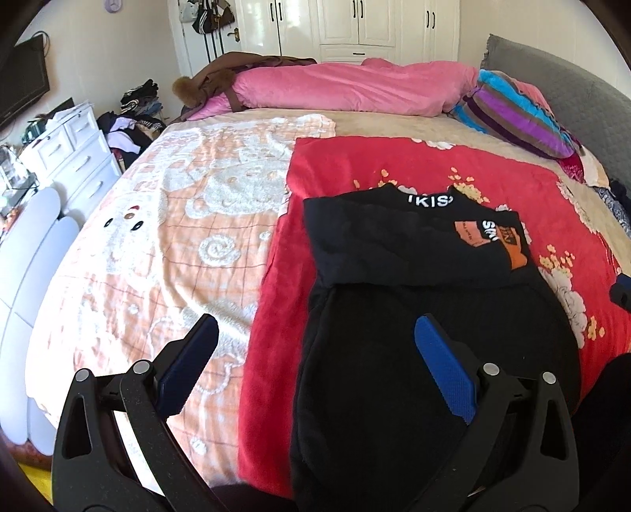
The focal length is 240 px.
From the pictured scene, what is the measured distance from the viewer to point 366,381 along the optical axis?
0.665 feet

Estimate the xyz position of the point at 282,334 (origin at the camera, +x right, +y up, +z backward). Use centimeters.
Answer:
(-3.5, -8.8, -24.3)

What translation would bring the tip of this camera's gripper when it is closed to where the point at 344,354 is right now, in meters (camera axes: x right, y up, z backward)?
(0.029, -0.066, -0.090)

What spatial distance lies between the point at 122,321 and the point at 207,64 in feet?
10.753

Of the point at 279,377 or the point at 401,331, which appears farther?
the point at 401,331

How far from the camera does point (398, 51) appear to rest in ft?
5.922

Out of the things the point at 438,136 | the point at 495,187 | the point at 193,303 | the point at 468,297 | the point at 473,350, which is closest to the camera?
the point at 473,350

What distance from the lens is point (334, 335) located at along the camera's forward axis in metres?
0.234

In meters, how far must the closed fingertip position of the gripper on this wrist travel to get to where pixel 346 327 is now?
0.123

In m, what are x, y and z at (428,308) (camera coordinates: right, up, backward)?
(0.130, -0.065, -0.254)

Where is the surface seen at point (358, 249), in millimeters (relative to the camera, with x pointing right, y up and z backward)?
(52, 2, -290)

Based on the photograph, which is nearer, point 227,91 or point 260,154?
point 260,154

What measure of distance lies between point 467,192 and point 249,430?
0.528 meters

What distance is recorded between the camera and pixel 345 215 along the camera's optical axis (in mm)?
330

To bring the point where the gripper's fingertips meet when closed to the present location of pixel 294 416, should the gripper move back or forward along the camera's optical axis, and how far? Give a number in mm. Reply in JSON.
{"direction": "forward", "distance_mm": 48}

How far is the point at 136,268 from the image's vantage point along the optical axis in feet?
1.087

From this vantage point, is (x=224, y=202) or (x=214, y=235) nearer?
(x=214, y=235)

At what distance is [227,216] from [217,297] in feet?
0.526

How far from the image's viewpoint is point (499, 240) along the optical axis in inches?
11.39

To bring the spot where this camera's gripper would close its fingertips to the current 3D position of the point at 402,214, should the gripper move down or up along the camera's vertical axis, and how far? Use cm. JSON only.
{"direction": "up", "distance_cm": 8.9}

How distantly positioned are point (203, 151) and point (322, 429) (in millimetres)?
684

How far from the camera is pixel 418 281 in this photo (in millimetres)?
272

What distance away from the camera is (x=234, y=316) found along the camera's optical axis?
0.277m

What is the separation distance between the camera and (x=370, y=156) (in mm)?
480

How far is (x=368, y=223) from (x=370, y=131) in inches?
17.65

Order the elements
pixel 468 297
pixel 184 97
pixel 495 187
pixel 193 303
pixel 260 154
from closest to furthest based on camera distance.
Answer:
pixel 468 297 < pixel 193 303 < pixel 495 187 < pixel 260 154 < pixel 184 97

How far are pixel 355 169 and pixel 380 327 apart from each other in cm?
30.8
